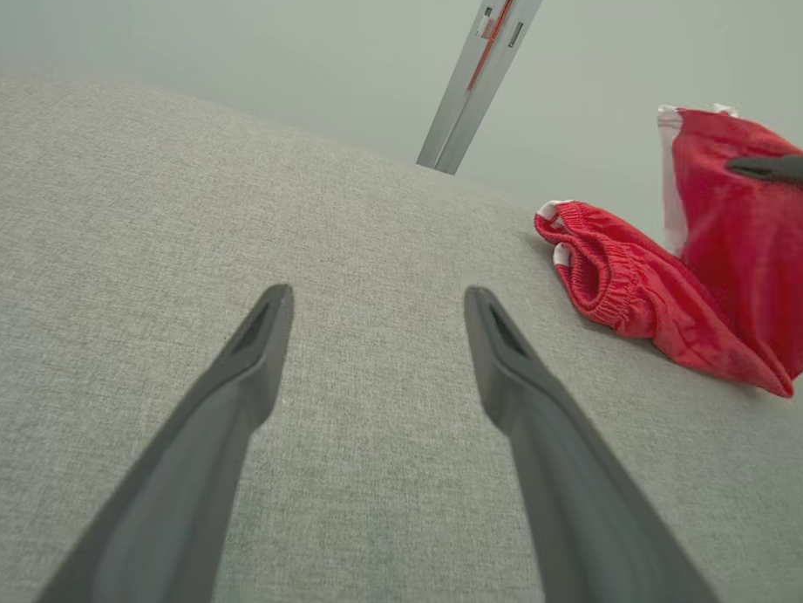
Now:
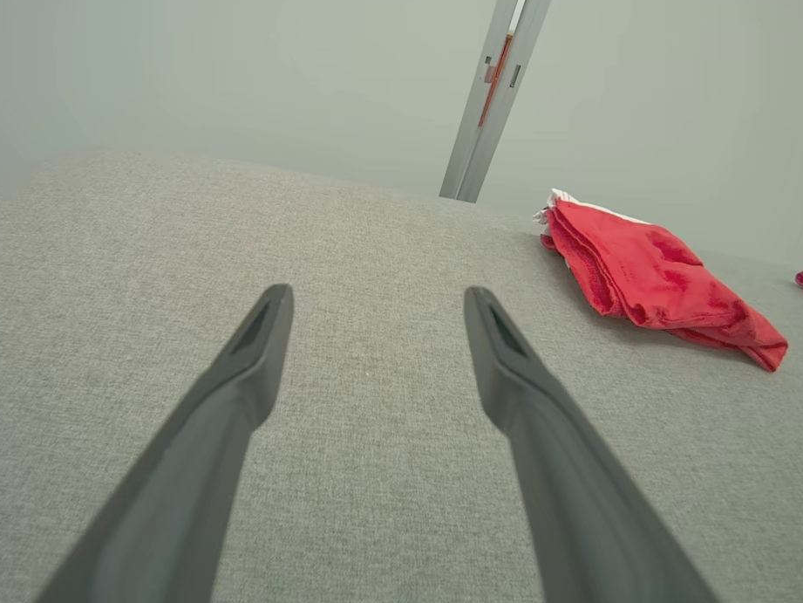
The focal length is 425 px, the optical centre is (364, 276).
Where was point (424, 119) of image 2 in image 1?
[408, 72]
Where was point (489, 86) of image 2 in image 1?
[486, 43]
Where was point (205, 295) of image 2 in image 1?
[80, 271]
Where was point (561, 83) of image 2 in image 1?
[564, 51]
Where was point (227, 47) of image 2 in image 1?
out of view
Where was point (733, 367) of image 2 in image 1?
[722, 405]
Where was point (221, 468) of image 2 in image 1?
on the gripper
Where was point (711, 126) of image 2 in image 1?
hidden
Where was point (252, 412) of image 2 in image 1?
on the gripper
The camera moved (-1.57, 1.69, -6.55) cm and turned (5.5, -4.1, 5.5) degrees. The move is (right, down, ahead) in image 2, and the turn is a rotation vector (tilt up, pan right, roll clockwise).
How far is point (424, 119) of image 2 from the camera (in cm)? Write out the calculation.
In image 1: (408, 72)
Lens distortion: small
With the camera's turn undone = (408, 72) rotated by (-5.5, 4.1, -5.5) degrees = (419, 114)
Disparity in x = 419 − 424 = -5 px, too small to triangulate
Estimated depth ≈ 73.8 cm
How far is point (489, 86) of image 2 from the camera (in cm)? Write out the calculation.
In image 1: (486, 43)
Lens distortion: small
With the camera's turn undone = (486, 43) rotated by (-5.5, 4.1, -5.5) degrees = (492, 78)
Disparity in y = 78 − 86 = -8 px, too small to triangulate
Estimated depth ≈ 70.9 cm
